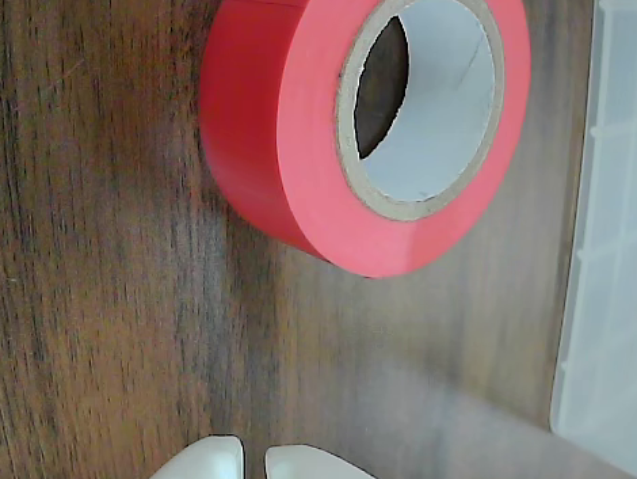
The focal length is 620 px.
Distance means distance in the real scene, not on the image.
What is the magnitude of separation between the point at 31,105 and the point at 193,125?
0.035 metres

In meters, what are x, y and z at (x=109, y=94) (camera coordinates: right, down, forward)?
(-0.042, -0.029, 0.115)

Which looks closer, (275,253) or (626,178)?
(275,253)

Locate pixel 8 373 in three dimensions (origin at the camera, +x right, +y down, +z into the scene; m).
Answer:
(-0.067, 0.028, 0.117)

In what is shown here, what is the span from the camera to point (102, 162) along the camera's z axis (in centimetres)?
11.8

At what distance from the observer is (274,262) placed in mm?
146

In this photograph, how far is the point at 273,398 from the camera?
0.157 m

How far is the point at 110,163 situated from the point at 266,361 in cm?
6.4

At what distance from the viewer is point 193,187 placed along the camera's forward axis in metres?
0.130

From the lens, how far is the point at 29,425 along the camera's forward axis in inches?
4.80

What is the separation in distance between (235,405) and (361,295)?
4.4 centimetres

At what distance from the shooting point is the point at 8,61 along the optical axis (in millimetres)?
102

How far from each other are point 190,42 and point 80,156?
0.033 metres

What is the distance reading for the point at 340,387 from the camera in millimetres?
169

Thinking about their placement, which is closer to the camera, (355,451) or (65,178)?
(65,178)

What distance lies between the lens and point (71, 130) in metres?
0.113

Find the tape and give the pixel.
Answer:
(324, 99)

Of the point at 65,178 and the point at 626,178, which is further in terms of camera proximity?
the point at 626,178
